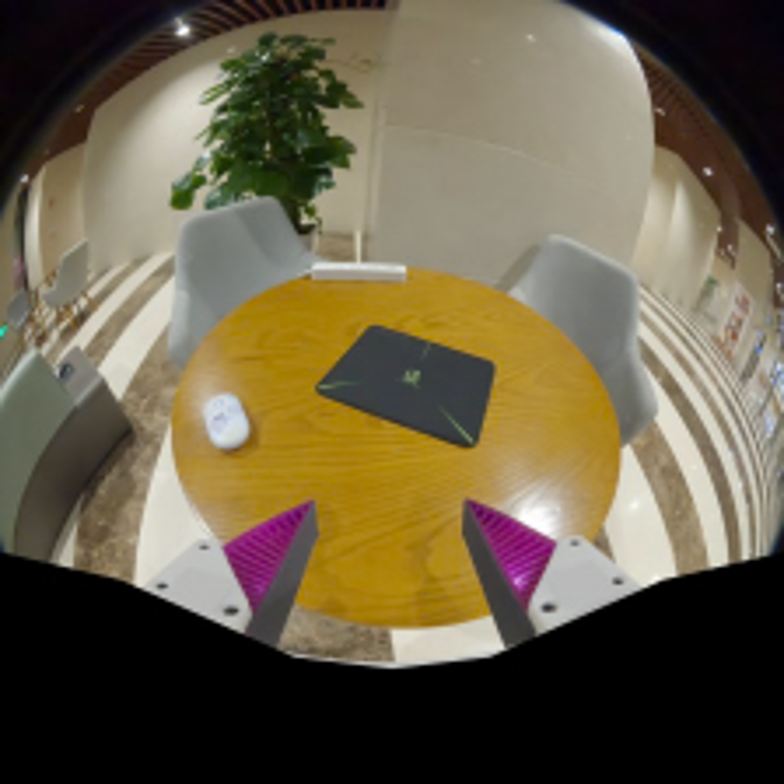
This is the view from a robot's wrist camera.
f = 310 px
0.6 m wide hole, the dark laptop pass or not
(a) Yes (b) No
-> (a)
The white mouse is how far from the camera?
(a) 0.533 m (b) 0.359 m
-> (b)
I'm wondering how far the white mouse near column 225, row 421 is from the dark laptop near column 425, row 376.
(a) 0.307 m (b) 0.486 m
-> (a)
